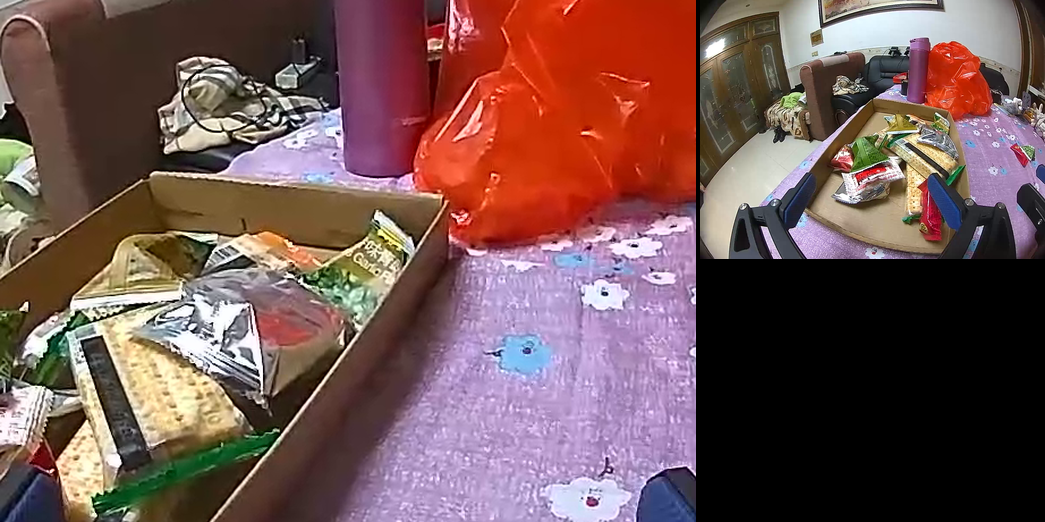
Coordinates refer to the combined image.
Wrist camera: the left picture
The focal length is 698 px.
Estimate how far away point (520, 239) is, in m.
0.372
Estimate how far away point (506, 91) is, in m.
0.354
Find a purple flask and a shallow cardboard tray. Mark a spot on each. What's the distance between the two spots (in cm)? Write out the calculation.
Purple flask: pixel (379, 8), depth ≈ 43.9 cm
Shallow cardboard tray: pixel (348, 371), depth ≈ 25.6 cm
Difference in the image plane ≈ 21.1 cm
Depth difference = 43.9 − 25.6 = 18.3 cm
Total distance = √(difference in the image plane² + depth difference²) = √(21.1² + 18.3²) = 27.9 cm
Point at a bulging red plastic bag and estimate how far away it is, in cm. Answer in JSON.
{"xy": [599, 42], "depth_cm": 33.2}
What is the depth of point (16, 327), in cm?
27.7
